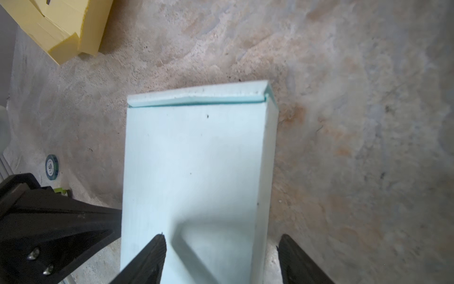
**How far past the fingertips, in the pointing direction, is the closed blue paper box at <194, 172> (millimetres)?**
About 16 mm, forward only.

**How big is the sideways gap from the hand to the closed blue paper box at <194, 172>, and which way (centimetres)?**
Around 1.3 cm left.

